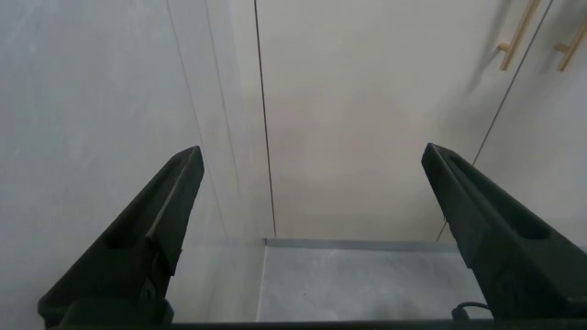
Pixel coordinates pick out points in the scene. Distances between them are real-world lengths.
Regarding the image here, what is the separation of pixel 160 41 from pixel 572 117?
647mm

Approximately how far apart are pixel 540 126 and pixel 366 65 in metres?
0.343

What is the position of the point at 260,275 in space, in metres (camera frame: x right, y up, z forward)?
(-0.083, -0.262, 0.725)

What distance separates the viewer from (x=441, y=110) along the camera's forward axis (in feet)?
1.656

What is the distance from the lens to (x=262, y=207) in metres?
0.656

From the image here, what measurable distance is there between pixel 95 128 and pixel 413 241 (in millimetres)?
740

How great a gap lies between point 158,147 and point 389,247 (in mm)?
745

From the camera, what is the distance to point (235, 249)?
1.491ft

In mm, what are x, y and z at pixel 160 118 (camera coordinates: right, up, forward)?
(-93, 35, 208)

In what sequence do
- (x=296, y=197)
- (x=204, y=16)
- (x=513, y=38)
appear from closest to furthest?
(x=204, y=16)
(x=513, y=38)
(x=296, y=197)

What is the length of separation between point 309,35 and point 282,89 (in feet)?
0.307

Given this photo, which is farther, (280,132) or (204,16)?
(280,132)

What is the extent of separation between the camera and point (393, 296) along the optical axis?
0.740 meters

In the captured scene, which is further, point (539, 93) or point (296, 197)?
point (296, 197)

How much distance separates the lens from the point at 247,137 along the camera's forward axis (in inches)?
20.26

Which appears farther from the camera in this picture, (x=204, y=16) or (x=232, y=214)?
(x=232, y=214)

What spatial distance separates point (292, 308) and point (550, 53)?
69.9cm

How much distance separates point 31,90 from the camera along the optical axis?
0.112m

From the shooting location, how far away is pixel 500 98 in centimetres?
49.1

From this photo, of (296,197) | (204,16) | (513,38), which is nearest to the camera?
(204,16)

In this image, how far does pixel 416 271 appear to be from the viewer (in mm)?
779

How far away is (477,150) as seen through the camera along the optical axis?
21.98 inches

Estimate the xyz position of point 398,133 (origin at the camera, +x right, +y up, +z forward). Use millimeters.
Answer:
(187, 62, 534)
